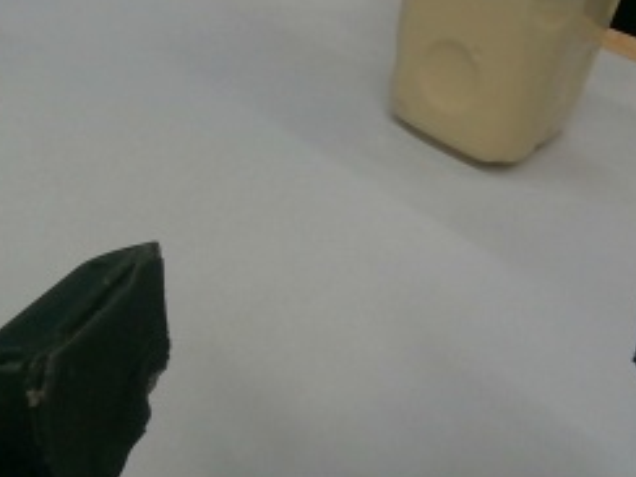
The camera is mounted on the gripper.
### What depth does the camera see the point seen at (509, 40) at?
229 mm

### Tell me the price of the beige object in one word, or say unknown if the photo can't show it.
Unknown

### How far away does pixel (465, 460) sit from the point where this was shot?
170 mm

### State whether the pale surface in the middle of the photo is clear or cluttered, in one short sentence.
The middle of the surface is clear.

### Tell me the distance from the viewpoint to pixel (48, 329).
67 mm

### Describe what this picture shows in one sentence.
A beige object with a round dimple in its side is partly in view at the top right of a pale surface, with a dark gripper finger at the lower left.

